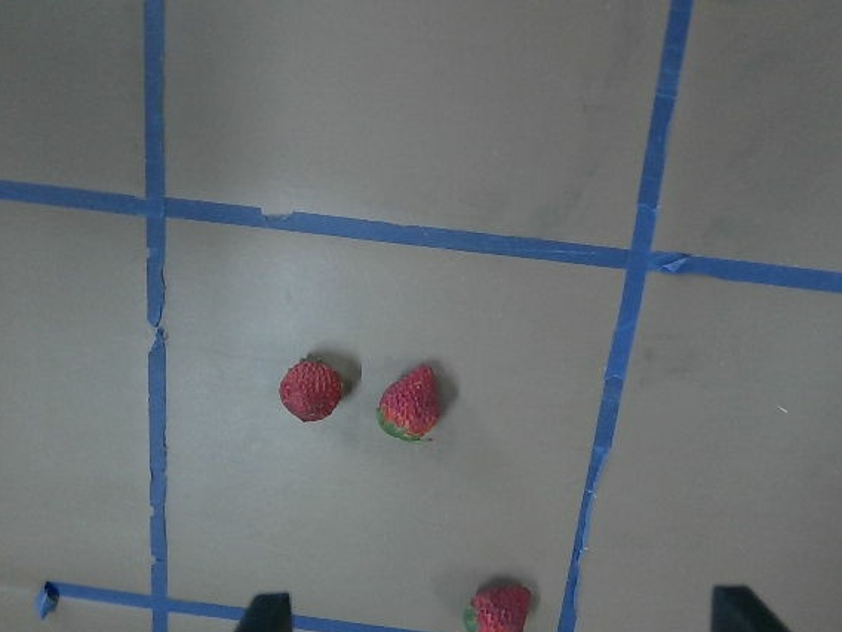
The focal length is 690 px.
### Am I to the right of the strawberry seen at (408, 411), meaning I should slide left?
Yes

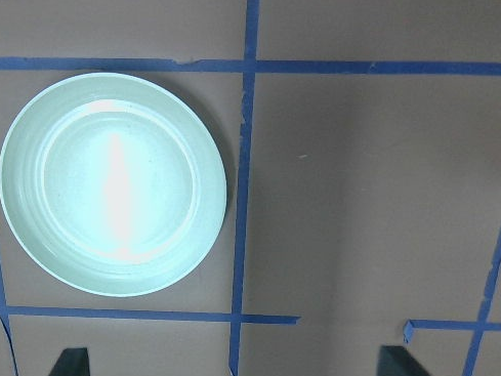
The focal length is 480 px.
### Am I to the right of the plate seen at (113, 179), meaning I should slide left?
Yes

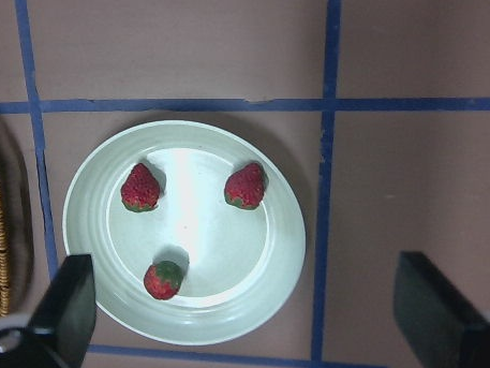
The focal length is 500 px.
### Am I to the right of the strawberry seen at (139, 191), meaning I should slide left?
Yes

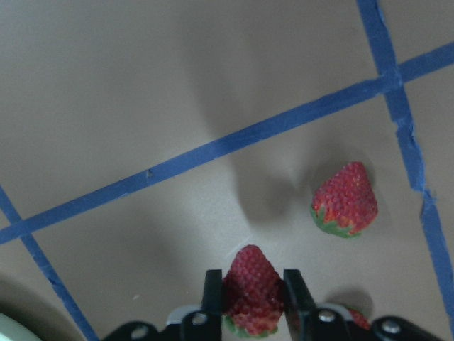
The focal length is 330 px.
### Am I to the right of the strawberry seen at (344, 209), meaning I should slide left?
No

